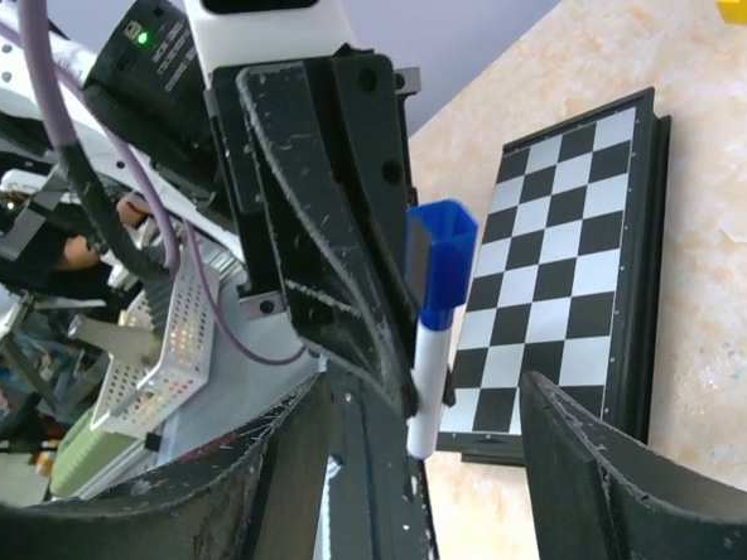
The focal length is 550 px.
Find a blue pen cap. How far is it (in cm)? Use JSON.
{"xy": [443, 227], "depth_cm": 12.1}
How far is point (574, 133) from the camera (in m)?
0.50
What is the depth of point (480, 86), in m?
0.73
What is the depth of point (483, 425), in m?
0.41
